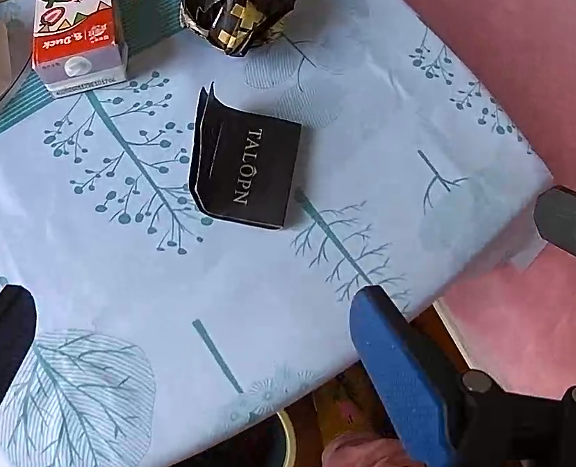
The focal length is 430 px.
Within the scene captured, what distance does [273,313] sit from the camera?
0.211 metres

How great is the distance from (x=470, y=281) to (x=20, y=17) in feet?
1.688

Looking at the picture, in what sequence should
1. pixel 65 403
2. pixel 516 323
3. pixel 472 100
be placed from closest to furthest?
pixel 65 403
pixel 472 100
pixel 516 323

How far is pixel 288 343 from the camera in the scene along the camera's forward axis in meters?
0.208

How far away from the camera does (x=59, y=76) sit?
20.5cm

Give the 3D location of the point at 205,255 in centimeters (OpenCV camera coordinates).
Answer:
(-4.2, 1.2, 21.5)

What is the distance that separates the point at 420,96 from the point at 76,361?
0.252m

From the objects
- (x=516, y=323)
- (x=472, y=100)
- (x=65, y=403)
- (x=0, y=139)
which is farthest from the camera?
(x=516, y=323)

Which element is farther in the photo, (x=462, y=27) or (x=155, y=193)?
(x=462, y=27)

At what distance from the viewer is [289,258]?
8.64 inches

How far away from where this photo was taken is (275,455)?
2.080ft

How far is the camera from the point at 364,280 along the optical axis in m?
0.221

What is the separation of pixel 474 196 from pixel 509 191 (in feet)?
0.096

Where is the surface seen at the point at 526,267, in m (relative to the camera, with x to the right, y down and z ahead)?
(0.260, 0.044, 0.411)

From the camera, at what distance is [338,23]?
26.4 centimetres

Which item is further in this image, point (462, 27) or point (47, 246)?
point (462, 27)

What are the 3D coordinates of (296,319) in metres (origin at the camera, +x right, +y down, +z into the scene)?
(0.005, 0.043, 0.212)

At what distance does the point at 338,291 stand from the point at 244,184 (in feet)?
0.239

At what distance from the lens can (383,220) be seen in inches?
9.09

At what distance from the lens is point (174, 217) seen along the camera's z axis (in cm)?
21.8

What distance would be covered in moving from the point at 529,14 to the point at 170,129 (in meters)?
0.548

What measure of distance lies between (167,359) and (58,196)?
109mm

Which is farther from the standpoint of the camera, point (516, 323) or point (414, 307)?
point (516, 323)
